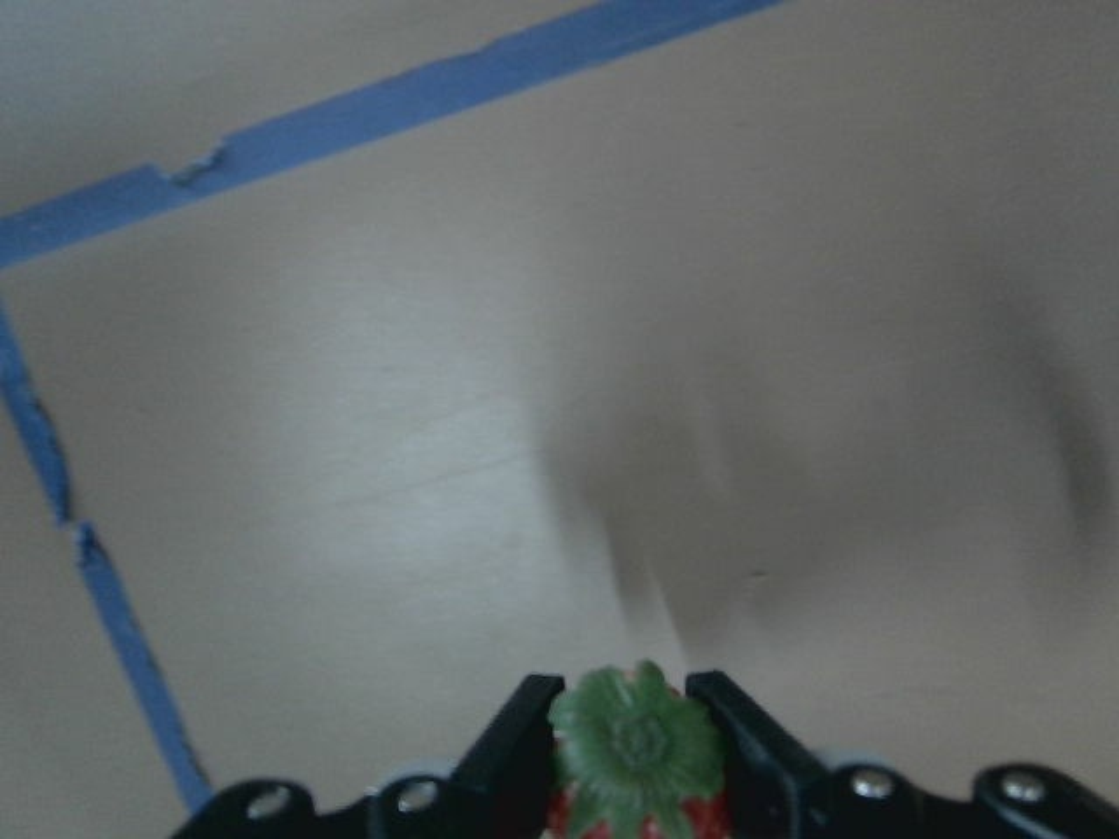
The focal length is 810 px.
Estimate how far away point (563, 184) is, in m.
0.161
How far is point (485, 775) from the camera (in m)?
0.113
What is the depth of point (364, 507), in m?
0.186
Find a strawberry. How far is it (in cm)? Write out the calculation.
Location: (639, 747)
Edge pixels: (556, 749), (721, 749)
Size in pixels = 721 - 556 = 165 px
True size ~ 2.6 cm
Distance from the camera = focal length * true size / size in pixels = 810 * 2.6 / 165 = 12.8 cm
